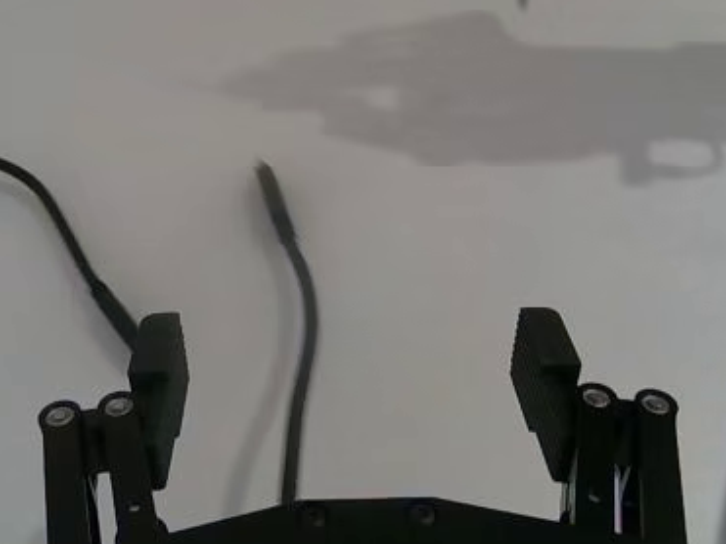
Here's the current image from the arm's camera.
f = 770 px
Q: From where the camera stands, is point <576, 408> or point <139, 126> closer?
A: Point <576, 408>.
Q: From where the camera stands, is point <331, 453> or point <155, 274> closer?
A: Point <331, 453>.
Q: From where the camera stands, is point <4, 449> or point <351, 255> closer?
A: Point <4, 449>.
Q: Find the distance between point <486, 349> and the camera.
A: 0.247 m.
Q: What's the distance between point <576, 408> and point <331, 453>?
A: 0.091 m.
